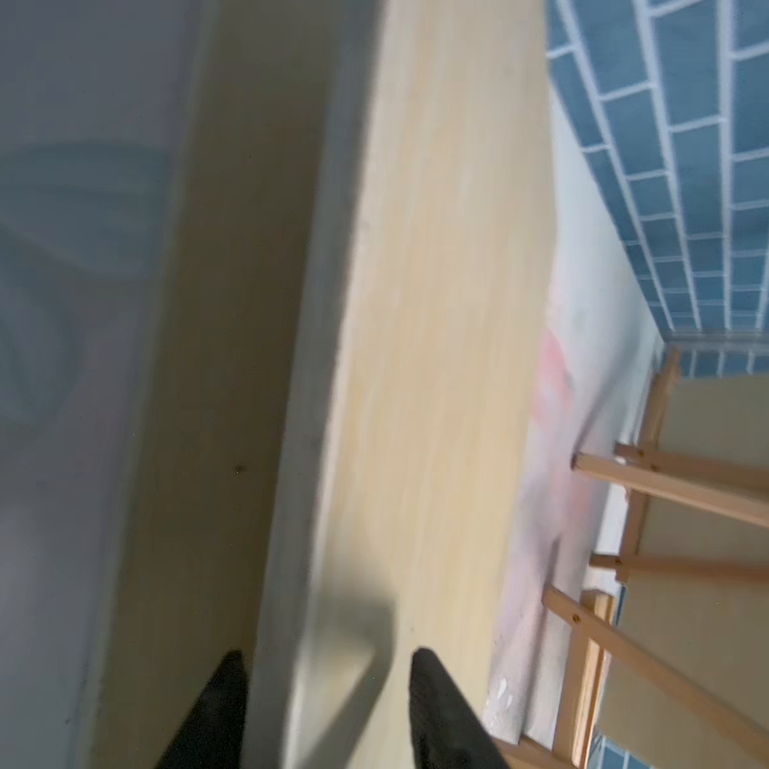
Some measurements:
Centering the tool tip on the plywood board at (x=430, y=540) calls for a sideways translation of 0.03m to the right.
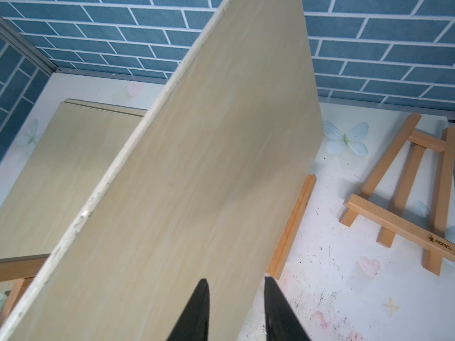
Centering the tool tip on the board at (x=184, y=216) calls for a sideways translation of 0.04m to the left.
